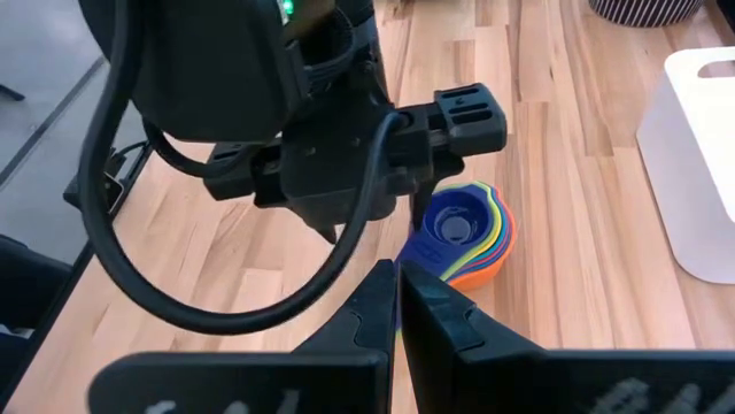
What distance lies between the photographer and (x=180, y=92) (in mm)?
118

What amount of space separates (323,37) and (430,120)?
0.079m

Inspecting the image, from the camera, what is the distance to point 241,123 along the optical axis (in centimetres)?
12.1

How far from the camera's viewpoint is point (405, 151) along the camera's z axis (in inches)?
6.45

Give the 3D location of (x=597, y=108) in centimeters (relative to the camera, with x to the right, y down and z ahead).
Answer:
(26.2, -11.4, 41.6)

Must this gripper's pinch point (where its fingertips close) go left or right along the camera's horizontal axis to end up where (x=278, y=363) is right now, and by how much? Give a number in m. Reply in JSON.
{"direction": "left", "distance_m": 0.019}

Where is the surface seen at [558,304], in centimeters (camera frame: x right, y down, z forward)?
(16.4, 7.9, 31.4)

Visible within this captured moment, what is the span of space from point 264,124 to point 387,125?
5.9 centimetres

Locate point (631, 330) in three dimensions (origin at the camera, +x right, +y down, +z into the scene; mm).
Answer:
(211, 95, 294)

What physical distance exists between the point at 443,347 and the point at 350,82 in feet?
0.487

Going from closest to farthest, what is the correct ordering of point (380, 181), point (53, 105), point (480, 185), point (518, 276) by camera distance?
point (380, 181) → point (480, 185) → point (518, 276) → point (53, 105)

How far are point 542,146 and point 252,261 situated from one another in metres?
0.332

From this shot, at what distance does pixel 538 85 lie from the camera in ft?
1.480

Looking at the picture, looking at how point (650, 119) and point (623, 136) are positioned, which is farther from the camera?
point (623, 136)

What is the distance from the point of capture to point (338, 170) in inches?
6.47

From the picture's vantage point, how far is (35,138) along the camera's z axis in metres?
1.979

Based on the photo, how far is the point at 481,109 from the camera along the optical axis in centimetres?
20.9

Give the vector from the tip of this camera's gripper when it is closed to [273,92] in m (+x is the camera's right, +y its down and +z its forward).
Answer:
(-0.038, -0.054, 0.003)

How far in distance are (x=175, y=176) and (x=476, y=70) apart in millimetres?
411

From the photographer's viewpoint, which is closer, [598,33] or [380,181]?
[380,181]

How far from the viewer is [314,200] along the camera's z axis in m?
0.166

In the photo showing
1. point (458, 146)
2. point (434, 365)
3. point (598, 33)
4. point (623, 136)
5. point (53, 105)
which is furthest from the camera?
point (53, 105)

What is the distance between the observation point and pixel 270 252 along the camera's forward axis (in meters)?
0.391

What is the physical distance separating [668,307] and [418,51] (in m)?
0.413

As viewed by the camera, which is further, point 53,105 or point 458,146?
point 53,105

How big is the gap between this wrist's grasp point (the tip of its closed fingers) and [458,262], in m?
0.179

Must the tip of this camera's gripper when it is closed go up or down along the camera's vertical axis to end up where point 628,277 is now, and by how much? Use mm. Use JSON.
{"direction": "down", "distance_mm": 39}
